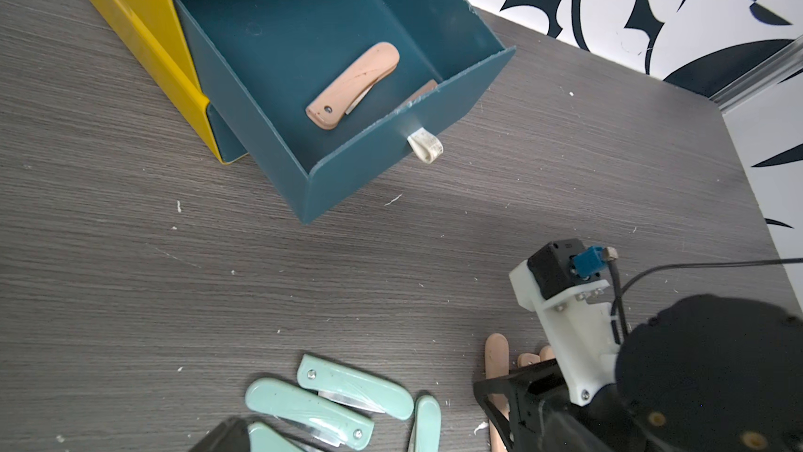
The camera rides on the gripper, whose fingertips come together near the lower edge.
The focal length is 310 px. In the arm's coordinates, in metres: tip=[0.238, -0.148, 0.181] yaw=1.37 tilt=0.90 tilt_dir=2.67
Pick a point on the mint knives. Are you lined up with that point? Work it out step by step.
Mint knives: at (308, 410)
Where the gripper would land if it went straight down: (323, 411)
Gap right in the image ≈ -0.010 m
Gap up in the image ≈ 0.001 m
Image right, in the arm's axes = (cos(yaw), sin(yaw)) = (cos(1.37), sin(1.37)) = (0.199, 0.980)
Image up, in the arm's axes = (-sin(yaw), cos(yaw)) = (-0.980, 0.199)
Move = gap right × image right + gap up × image up = -0.010 × (0.199, 0.980) + 0.001 × (-0.980, 0.199) = (-0.003, -0.010) m
Target = tip + move = (0.238, -0.148) + (-0.003, -0.010) = (0.235, -0.158) m
Length of the move = √((-0.003)² + (-0.010)²) = 0.010 m
Lined up (within 0.02 m)? 0.010 < 0.02, so yes
